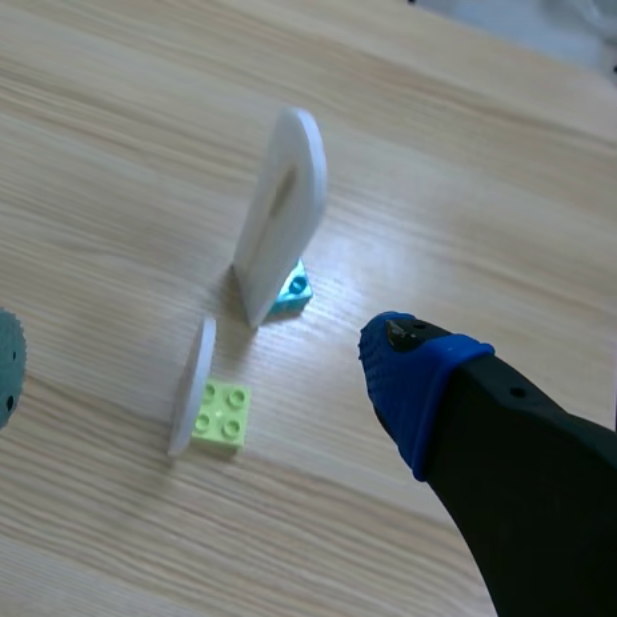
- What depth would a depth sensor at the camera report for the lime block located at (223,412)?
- around 0.296 m
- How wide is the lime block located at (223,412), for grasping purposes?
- around 0.029 m
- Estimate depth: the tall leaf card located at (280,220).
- around 0.252 m
